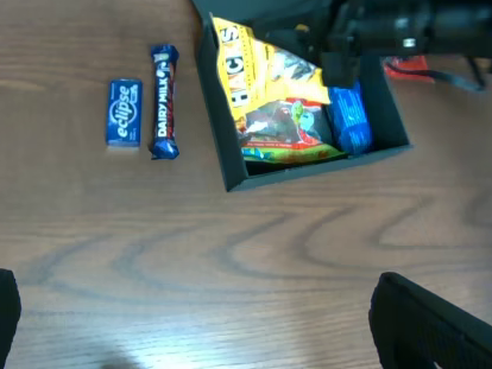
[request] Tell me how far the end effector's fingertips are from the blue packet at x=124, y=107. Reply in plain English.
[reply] The fingertips are 376 mm from the blue packet at x=124, y=107.
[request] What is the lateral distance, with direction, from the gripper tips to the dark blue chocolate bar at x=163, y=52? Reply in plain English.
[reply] It comes to 35 mm left.
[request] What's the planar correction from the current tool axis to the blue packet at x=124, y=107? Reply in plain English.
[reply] To center the blue packet at x=124, y=107 on the tool axis, the gripper moves 79 mm left and 76 mm down.
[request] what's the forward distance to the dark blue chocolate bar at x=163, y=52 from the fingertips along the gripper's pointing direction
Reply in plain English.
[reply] 409 mm.
